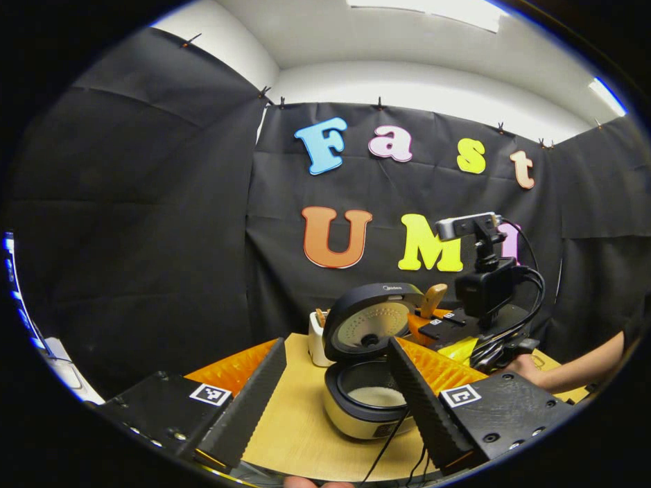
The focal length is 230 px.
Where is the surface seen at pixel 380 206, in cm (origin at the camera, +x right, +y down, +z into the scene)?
(25.1, -20.0, 98.9)

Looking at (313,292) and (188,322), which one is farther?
(313,292)

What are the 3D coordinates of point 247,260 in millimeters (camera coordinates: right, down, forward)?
(-371, 90, 1008)

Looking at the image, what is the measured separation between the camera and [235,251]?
0.949 metres

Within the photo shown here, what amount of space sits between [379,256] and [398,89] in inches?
52.19

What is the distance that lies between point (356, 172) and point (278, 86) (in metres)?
1.326

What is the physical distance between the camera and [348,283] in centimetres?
99.1

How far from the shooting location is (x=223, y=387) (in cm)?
7.7

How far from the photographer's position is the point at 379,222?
98.6 centimetres

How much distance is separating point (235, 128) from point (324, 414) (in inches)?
49.25

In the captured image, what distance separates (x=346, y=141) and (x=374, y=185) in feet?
0.981

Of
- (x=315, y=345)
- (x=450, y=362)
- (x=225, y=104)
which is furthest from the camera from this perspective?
(x=225, y=104)

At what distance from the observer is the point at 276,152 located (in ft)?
3.400

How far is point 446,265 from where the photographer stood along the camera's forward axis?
3.013 feet

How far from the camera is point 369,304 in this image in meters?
0.371

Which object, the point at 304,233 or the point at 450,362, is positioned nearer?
the point at 450,362

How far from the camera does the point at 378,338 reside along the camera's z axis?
45.4 cm
